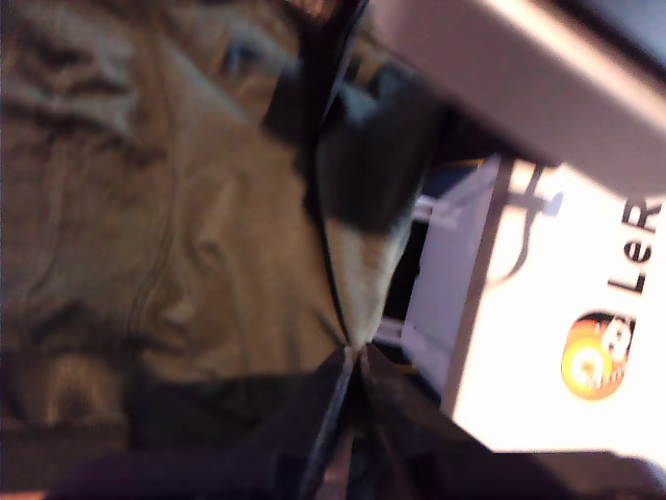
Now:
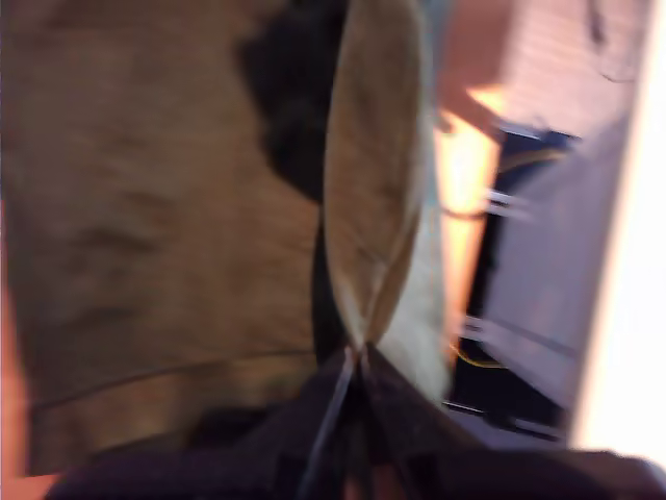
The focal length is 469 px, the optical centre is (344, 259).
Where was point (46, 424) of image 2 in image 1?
out of view
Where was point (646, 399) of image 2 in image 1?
[514, 445]
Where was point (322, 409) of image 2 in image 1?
on the gripper
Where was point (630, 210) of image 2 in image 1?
[504, 244]
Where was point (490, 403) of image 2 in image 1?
hidden
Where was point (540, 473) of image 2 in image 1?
on the gripper
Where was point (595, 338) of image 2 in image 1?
[464, 379]
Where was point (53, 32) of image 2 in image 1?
out of view
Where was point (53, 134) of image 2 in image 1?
out of view
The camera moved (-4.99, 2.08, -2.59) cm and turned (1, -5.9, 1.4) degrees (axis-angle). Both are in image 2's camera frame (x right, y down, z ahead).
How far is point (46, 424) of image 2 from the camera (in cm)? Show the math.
Same point in image 1: out of view, so can't triangulate
Depth by eye ≈ 25.7 cm
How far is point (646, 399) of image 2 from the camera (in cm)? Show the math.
Same point in image 1: (514, 445)
Lens distortion: small
Without the rotation = (514, 445) rotated by (-1, 5.9, -1.4) degrees = (577, 458)
Disparity in x = 577 - 646 = -69 px
Pixels from centre = 577 - 344 = 233 px
Depth = (focal length × move right - pixels from centre × move ahead) / disparity = (469 × (-4.99) - 233 × (-2.59)) / (-69) = (-2340.31 - (-603.47)) / (-69) = -1736.84 / (-69) = 25.2 cm
